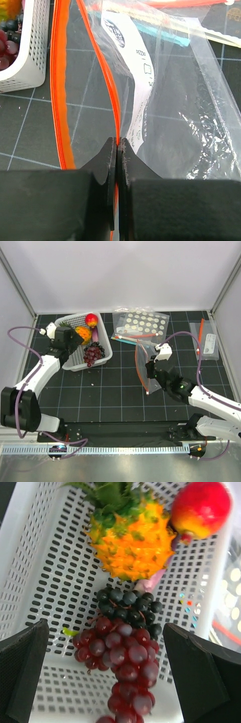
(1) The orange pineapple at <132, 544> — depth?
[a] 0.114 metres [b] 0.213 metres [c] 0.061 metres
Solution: b
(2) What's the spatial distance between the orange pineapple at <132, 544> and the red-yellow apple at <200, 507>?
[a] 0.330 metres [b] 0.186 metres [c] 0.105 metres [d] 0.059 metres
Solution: c
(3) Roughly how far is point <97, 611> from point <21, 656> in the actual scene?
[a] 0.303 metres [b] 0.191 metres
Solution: b
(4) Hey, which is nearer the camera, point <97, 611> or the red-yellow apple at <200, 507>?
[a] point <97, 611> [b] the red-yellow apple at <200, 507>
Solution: b
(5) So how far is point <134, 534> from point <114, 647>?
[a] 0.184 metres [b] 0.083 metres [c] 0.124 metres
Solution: c
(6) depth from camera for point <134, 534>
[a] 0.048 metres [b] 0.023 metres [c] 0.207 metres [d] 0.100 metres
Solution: c
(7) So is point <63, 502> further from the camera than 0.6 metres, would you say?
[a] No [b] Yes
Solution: a
